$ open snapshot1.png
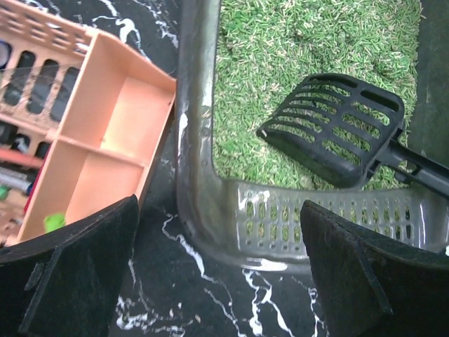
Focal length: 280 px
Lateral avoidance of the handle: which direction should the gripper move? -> left
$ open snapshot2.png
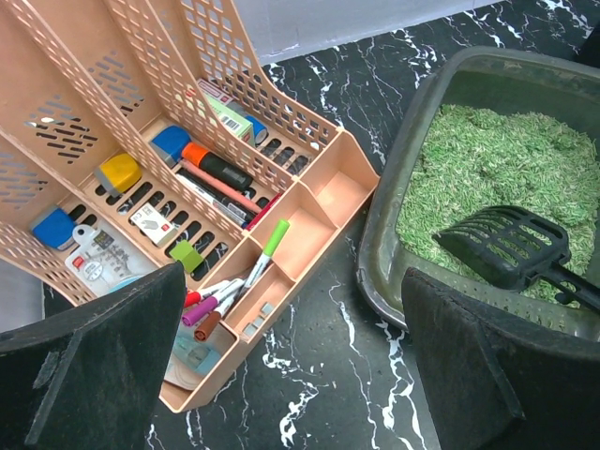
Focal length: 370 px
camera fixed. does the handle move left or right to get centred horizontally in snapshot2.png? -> left
